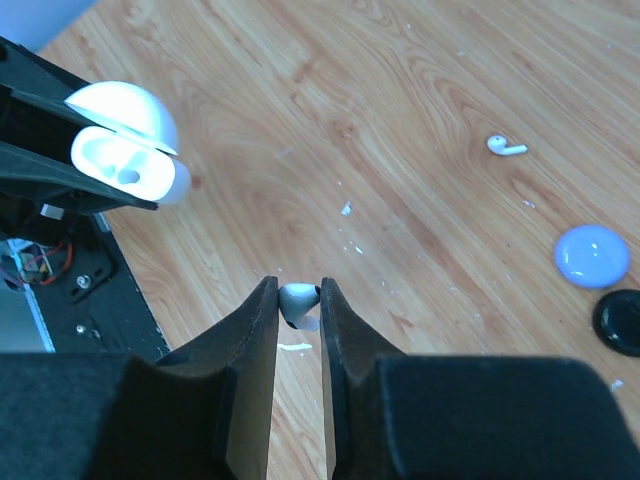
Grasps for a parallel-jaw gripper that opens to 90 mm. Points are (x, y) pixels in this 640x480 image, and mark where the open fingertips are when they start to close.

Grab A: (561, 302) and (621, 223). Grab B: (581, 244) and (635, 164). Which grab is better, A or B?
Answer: A

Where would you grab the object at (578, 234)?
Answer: [[554, 301], [612, 214]]

